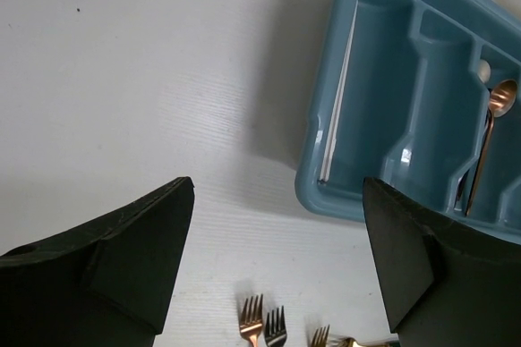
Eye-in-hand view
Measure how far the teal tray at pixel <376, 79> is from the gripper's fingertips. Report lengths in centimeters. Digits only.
33.0
